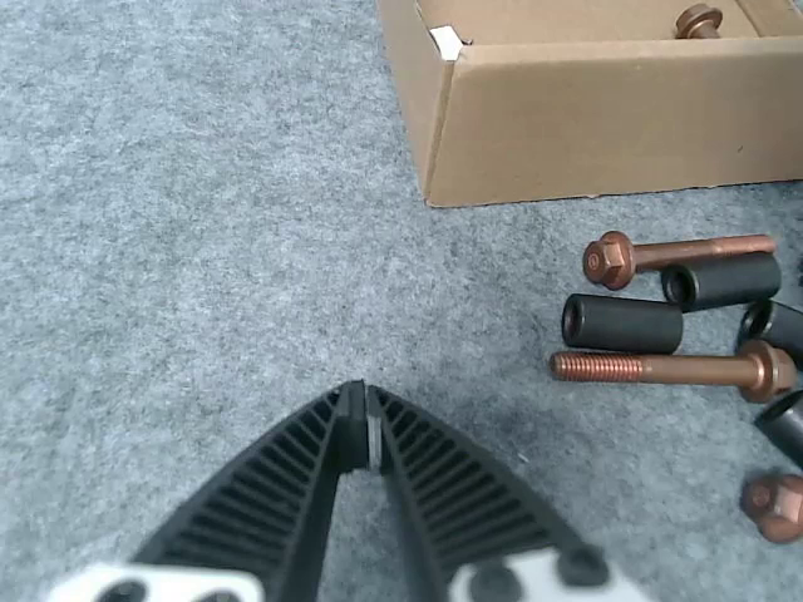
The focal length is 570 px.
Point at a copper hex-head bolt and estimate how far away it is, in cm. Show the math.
Location: (773, 496)
Edges: (771, 474), (771, 541)
Span in pixels = 541 − 474 = 67 px
Physical span ≈ 1.9 cm
Depth = focal length × physical span / span in pixels = 570 × 1.9 / 67 = 16.2 cm
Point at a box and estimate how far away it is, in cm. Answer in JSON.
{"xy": [533, 99], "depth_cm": 17.2}
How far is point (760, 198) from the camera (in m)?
0.233
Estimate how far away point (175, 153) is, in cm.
21.7
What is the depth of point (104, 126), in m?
0.220
